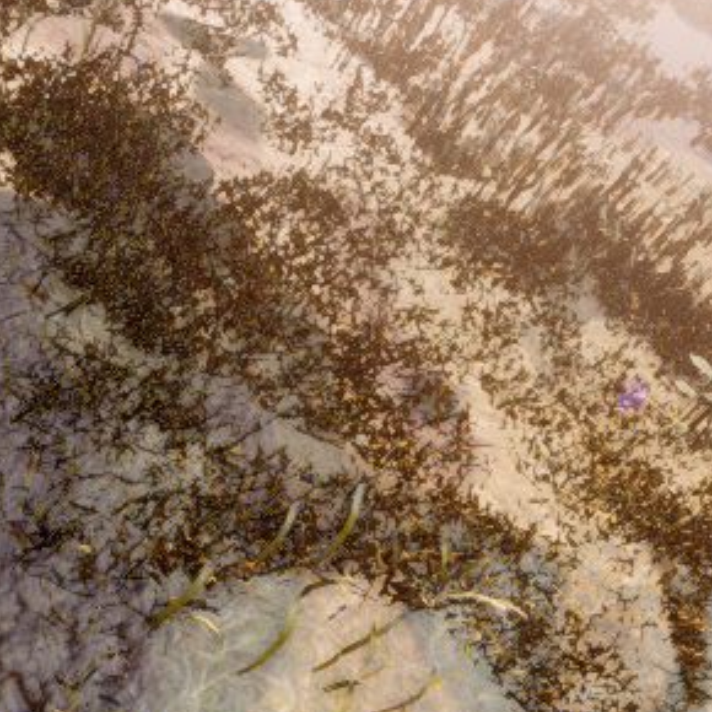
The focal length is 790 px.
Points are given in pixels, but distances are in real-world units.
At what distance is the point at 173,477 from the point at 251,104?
8.50 m

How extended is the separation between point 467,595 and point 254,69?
431 inches

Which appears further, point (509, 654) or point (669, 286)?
point (669, 286)

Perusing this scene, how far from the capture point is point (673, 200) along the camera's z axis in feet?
75.3

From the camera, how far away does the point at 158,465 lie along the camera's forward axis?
786 cm

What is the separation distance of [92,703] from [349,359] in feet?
18.1

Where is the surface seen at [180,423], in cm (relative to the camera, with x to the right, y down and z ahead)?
(-179, 69, 807)

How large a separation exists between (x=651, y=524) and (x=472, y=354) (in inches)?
148

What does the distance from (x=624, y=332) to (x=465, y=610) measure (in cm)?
916

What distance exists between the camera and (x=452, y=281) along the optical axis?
13772 mm

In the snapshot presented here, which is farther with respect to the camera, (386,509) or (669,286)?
(669,286)

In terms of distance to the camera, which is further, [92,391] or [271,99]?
[271,99]

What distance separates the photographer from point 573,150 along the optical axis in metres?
21.3

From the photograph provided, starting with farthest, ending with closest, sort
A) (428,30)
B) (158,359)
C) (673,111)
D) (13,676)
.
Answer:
(673,111) > (428,30) > (158,359) > (13,676)

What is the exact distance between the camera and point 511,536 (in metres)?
9.54

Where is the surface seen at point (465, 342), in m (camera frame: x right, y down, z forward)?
(1.80, -0.22, 12.88)

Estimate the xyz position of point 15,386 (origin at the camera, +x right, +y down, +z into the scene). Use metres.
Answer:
(-3.29, 0.30, 7.64)

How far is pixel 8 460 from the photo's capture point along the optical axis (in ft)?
23.2

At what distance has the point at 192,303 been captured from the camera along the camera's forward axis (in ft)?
31.6

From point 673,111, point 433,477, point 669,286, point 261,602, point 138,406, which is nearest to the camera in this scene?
point 261,602

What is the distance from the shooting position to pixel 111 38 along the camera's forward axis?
1308 cm

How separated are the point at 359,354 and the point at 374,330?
16.2 inches

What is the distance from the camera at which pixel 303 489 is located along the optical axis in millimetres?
8694
